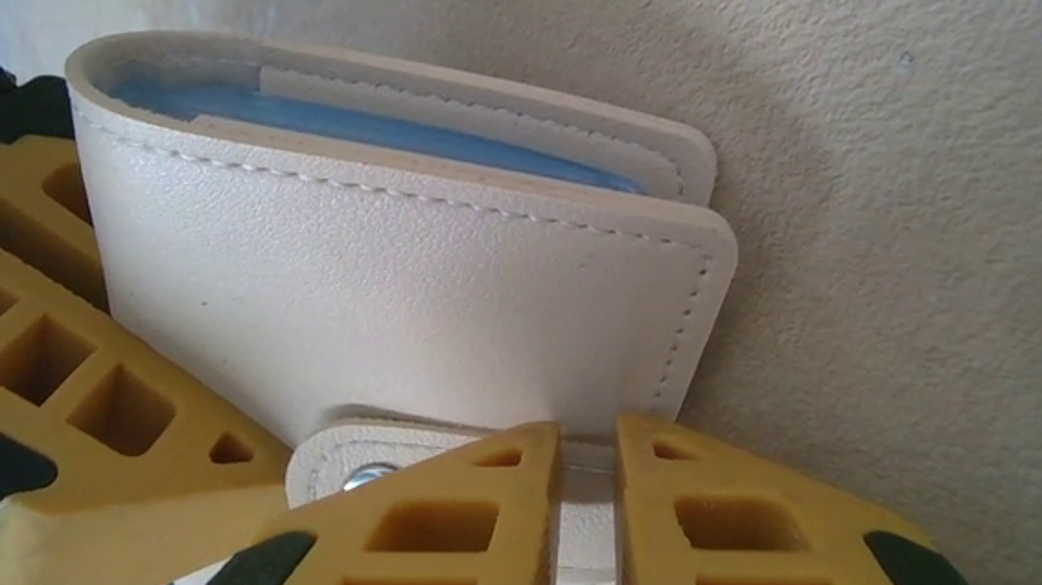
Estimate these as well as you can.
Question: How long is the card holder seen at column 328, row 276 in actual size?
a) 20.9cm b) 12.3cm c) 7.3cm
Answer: c

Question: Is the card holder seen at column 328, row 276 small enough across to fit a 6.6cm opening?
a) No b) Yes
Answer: b

